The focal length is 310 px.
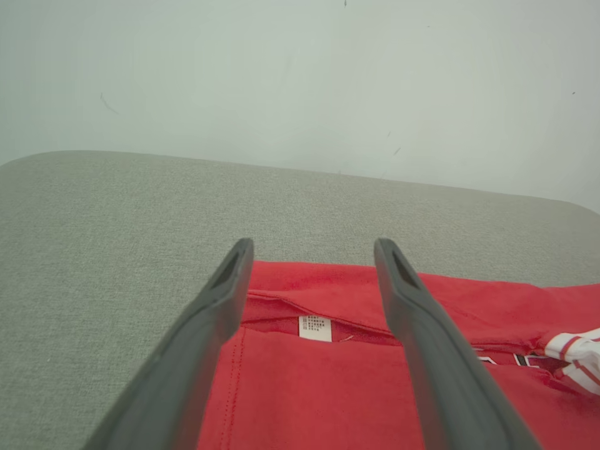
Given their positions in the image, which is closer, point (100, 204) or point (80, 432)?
point (80, 432)

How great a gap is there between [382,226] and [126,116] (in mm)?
503

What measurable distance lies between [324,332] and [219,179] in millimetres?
253

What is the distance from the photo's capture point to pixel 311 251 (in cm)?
29.8

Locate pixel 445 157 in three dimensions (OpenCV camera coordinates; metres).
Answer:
(0.334, -0.156, 0.683)

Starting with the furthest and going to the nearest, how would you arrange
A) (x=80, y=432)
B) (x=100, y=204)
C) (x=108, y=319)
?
(x=100, y=204) > (x=108, y=319) > (x=80, y=432)

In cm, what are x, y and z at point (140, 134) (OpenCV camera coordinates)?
(-30.1, -17.2, 57.6)

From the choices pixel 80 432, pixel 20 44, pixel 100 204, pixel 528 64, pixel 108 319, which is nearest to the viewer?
pixel 80 432

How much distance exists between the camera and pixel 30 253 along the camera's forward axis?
252 millimetres

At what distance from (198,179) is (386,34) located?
425mm

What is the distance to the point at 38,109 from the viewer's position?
53.1cm

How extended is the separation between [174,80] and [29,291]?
434 mm

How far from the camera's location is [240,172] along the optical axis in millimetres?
431

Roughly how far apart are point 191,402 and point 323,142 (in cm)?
60.5

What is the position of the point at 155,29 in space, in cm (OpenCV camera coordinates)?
(-23.7, -32.0, 48.7)

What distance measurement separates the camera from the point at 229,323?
0.084 metres

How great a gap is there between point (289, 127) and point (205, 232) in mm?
370

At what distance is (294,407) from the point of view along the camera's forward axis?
182 mm

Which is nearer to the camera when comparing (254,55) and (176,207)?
(176,207)

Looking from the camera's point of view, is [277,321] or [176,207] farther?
[176,207]

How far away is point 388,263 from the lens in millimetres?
90

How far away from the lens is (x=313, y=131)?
0.612 meters

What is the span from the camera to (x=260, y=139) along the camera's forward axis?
0.609 metres
